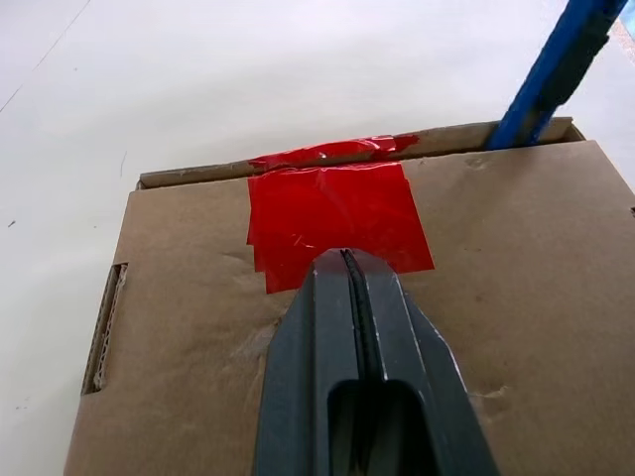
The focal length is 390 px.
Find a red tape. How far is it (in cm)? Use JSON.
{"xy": [333, 223], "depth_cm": 11.2}
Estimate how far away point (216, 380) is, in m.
0.089
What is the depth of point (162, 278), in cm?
10.7
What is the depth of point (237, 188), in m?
0.123
